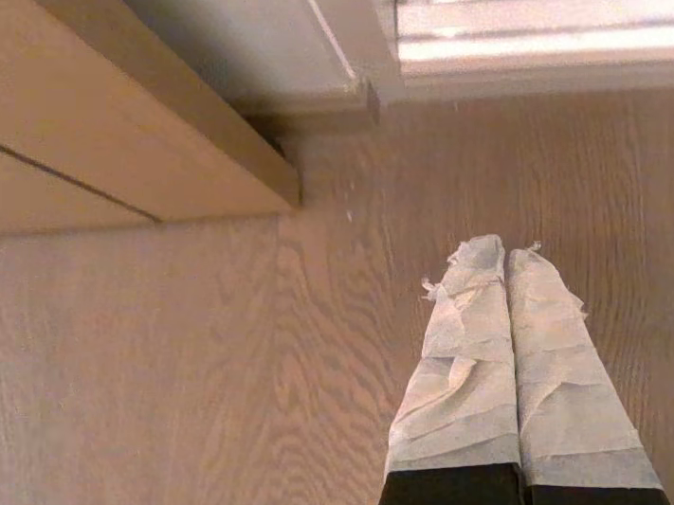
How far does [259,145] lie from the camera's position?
1.883 feet

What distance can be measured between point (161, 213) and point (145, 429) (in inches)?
8.91

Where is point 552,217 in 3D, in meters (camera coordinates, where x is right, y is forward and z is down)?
(0.219, 0.605, -0.036)

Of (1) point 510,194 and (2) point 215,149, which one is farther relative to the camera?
(1) point 510,194

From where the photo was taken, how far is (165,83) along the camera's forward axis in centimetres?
42.7

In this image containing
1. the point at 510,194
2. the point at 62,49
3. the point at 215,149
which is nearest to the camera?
the point at 62,49

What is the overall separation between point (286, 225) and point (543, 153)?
28.1 centimetres

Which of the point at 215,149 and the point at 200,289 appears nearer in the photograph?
the point at 215,149

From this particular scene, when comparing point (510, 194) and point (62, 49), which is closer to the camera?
point (62, 49)

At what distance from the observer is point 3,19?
1.104 feet

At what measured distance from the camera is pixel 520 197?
618 millimetres

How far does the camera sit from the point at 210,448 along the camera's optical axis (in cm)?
65.3

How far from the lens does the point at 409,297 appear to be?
0.627 m

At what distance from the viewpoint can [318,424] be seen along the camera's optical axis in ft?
2.054

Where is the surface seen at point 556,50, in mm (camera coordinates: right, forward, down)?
(211, 575, -194)

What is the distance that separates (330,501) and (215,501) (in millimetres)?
120

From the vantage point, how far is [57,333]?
2.383 feet

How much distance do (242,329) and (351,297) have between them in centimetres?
12.0

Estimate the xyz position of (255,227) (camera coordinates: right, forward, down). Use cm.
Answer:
(-8.3, 68.5, -2.6)

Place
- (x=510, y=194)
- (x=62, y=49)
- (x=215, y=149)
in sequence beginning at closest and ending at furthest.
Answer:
(x=62, y=49) → (x=215, y=149) → (x=510, y=194)

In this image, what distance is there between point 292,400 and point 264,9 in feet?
1.198

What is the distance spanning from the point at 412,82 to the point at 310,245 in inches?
7.87

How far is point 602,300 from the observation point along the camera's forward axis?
22.62 inches
